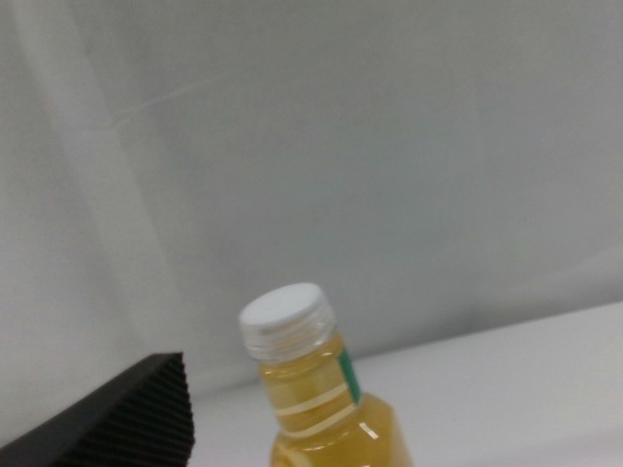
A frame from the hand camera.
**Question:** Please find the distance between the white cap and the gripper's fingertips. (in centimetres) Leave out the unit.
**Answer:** 12.9

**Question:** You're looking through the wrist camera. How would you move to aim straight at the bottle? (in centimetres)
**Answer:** left 3.1; down 9.4

